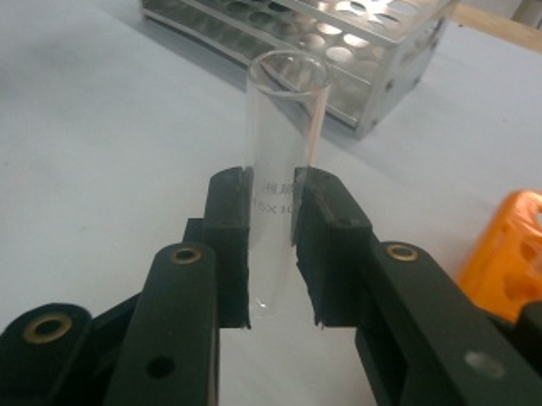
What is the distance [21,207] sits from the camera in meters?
0.206

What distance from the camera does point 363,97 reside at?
9.71 inches

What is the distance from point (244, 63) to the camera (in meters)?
0.294

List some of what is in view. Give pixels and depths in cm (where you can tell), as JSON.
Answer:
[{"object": "orange rack", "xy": [539, 246], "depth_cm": 16.4}, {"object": "clear glass test tube", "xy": [285, 127]}]

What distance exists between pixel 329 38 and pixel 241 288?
0.216 m

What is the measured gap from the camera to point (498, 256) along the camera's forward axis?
158 mm

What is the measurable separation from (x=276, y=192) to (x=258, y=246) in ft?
0.058

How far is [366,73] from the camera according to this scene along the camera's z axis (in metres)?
0.238

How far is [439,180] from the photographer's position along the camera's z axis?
0.249 m

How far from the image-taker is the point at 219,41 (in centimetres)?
30.1

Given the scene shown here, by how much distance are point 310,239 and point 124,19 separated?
344 mm

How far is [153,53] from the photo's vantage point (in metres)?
0.310

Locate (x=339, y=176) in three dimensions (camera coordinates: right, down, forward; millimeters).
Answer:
(44, -17, 243)

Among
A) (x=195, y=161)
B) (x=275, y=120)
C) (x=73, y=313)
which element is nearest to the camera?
(x=73, y=313)

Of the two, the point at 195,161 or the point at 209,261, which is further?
the point at 195,161

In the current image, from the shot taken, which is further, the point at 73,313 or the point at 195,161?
the point at 195,161

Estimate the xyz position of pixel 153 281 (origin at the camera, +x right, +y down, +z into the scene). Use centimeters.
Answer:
(-2.1, 1.4, 6.5)

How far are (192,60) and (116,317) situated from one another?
0.285 metres
